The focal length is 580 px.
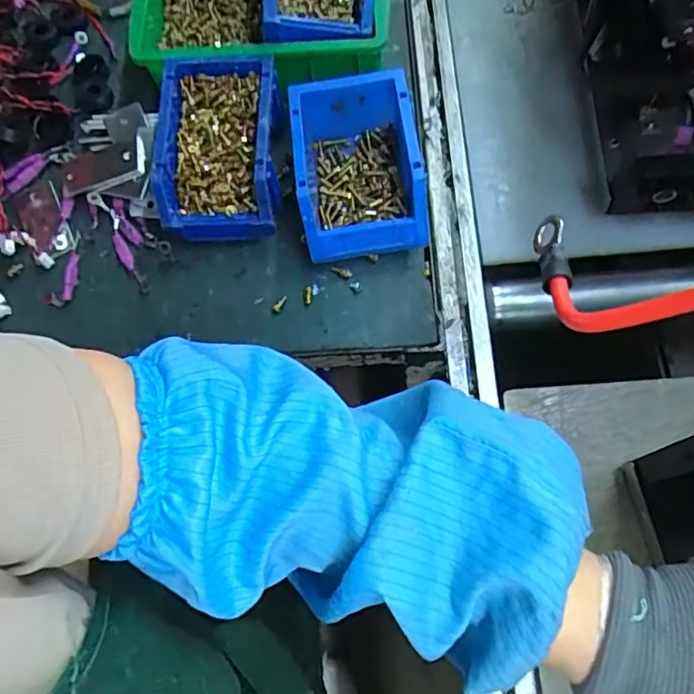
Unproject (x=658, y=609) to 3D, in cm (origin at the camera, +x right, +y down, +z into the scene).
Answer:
(13.4, 11.3, 24.8)

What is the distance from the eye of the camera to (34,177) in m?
0.596

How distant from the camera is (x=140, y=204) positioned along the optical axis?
0.566 meters

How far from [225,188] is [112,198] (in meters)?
0.130

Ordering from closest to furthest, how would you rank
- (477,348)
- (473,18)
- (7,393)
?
(7,393), (477,348), (473,18)

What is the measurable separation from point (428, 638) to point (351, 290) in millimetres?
332

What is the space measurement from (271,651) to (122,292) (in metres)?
0.338

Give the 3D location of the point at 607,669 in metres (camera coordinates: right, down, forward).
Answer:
(0.111, 0.137, 0.246)

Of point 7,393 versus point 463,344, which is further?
point 463,344

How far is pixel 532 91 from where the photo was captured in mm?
618

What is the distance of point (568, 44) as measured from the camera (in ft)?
1.983

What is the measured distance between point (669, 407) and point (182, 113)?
507mm

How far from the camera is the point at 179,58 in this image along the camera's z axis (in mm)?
558

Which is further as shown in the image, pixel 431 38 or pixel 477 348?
pixel 431 38

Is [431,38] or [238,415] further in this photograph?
[431,38]

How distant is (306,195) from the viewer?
19.26 inches

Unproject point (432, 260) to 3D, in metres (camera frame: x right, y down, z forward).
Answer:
(0.080, -0.081, 0.535)

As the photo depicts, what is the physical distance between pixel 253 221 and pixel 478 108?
0.940 feet

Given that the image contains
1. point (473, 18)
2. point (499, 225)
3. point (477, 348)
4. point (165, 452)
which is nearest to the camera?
point (165, 452)

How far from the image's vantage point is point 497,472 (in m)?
0.254

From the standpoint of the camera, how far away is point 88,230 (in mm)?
571

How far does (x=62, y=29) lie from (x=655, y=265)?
2.247 feet

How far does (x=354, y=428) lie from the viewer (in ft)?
0.858
